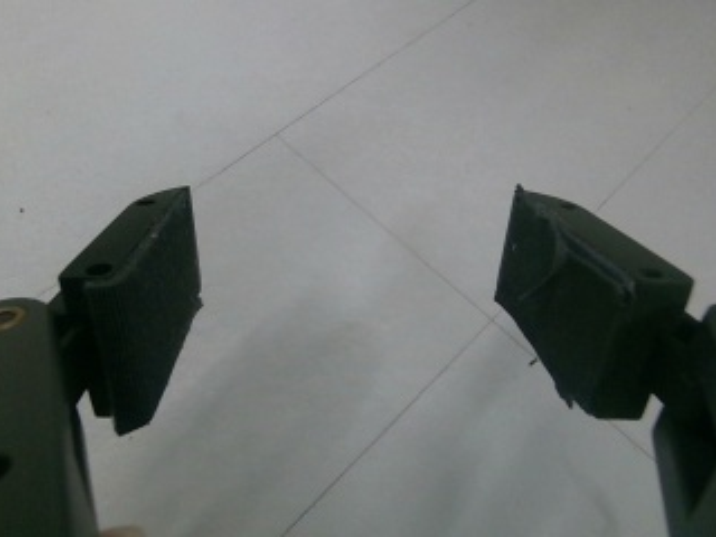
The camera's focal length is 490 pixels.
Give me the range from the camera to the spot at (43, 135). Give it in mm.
153 mm
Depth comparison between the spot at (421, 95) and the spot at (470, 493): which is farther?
the spot at (421, 95)
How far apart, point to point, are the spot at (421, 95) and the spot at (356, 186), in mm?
49 mm
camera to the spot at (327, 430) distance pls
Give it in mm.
126 mm
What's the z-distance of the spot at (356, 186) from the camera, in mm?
159 mm
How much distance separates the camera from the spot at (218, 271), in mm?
142 mm
